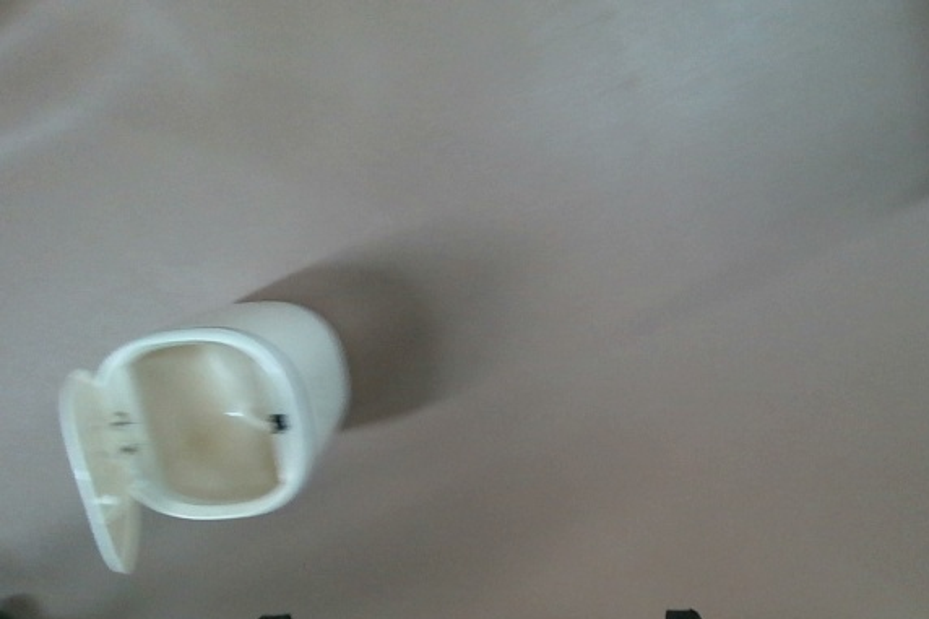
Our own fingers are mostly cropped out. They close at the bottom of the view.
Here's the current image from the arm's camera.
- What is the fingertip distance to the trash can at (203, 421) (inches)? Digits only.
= 15.9
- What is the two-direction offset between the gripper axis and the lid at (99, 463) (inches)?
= 10.1 left, 0.9 down
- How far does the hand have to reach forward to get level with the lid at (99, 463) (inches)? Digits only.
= 9.0
